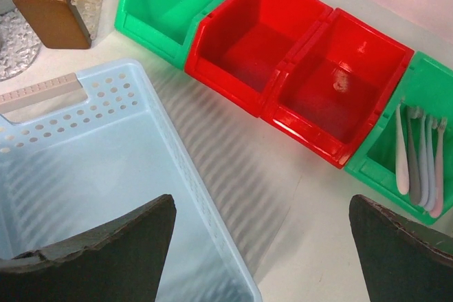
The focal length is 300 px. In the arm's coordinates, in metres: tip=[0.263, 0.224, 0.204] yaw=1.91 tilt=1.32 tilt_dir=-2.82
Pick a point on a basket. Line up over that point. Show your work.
Basket: pixel (70, 166)
Going straight down, the gripper lands at: (250, 257)
Offset right in the image ≈ -0.215 m
Offset up in the image ≈ 0.098 m
Image right, in the arm's axes = (cos(yaw), sin(yaw)) = (cos(1.91), sin(1.91)) = (-0.333, 0.943)
Image up, in the arm's axes = (-sin(yaw), cos(yaw)) = (-0.943, -0.333)
Move = offset right × image right + offset up × image up = -0.215 × (-0.333, 0.943) + 0.098 × (-0.943, -0.333) = (-0.021, -0.235) m
Target = tip + move = (0.263, 0.224) + (-0.021, -0.235) = (0.242, -0.011) m
Length of the move = √((-0.021)² + (-0.235)²) = 0.236 m
Lined up to begin with (within 0.02 m)? 0.236 ≥ 0.02, so no
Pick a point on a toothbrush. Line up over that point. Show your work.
Toothbrush: pixel (436, 211)
Going straight down, the gripper lands at: (250, 257)
Offset right in the image ≈ 0.196 m
Offset up in the image ≈ 0.042 m
Image right, in the arm's axes = (cos(yaw), sin(yaw)) = (cos(1.91), sin(1.91)) = (-0.333, 0.943)
Image up, in the arm's axes = (-sin(yaw), cos(yaw)) = (-0.943, -0.333)
Move = offset right × image right + offset up × image up = 0.196 × (-0.333, 0.943) + 0.042 × (-0.943, -0.333) = (-0.105, 0.171) m
Target = tip + move = (0.263, 0.224) + (-0.105, 0.171) = (0.158, 0.395) m
Length of the move = √((-0.105)² + 0.171²) = 0.201 m
Lined up to begin with (within 0.02 m)? 0.201 ≥ 0.02, so no
